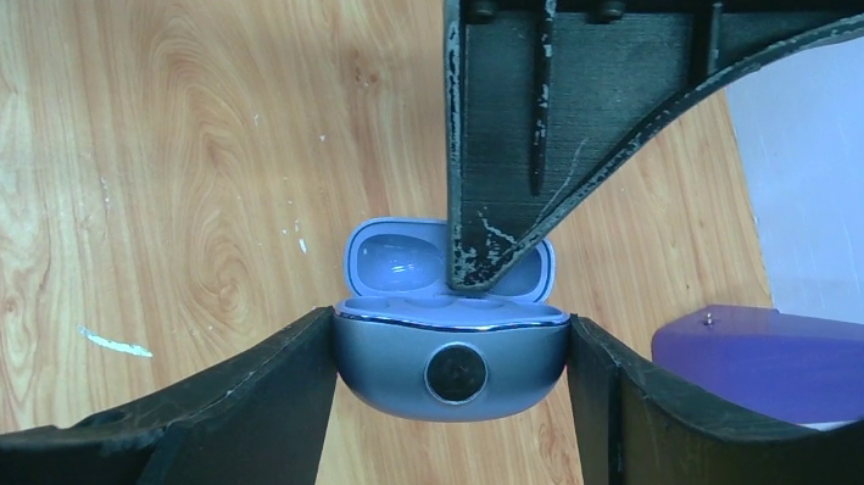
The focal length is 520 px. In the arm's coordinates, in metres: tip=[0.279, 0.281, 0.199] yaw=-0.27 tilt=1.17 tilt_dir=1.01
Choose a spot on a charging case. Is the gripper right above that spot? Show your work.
Charging case: at (450, 356)
Spot straight below the gripper: (451, 324)
Offset right in the image ≈ -0.010 m
Offset up in the image ≈ -0.009 m
Image right, in the arm's axes = (cos(yaw), sin(yaw)) = (cos(-0.27), sin(-0.27)) = (0.964, -0.267)
Image up, in the arm's axes = (-sin(yaw), cos(yaw)) = (0.267, 0.964)
Move = offset right × image right + offset up × image up = -0.010 × (0.964, -0.267) + (-0.009) × (0.267, 0.964) = (-0.012, -0.006) m
Target = tip + move = (0.279, 0.281) + (-0.012, -0.006) = (0.267, 0.275) m
Distance to move = √((-0.012)² + (-0.006)²) = 0.013 m
Lined up (within 0.02 m)? 0.013 < 0.02, so yes
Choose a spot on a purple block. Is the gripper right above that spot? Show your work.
Purple block: at (806, 368)
Spot straight below the gripper: (451, 324)
Offset right in the image ≈ 0.330 m
Offset up in the image ≈ -0.015 m
Image right, in the arm's axes = (cos(yaw), sin(yaw)) = (cos(-0.27), sin(-0.27)) = (0.964, -0.267)
Image up, in the arm's axes = (-sin(yaw), cos(yaw)) = (0.267, 0.964)
Move = offset right × image right + offset up × image up = 0.330 × (0.964, -0.267) + (-0.015) × (0.267, 0.964) = (0.314, -0.103) m
Target = tip + move = (0.279, 0.281) + (0.314, -0.103) = (0.593, 0.178) m
Distance to move = √(0.314² + (-0.103)²) = 0.330 m
Lined up (within 0.02 m)? 0.330 ≥ 0.02, so no
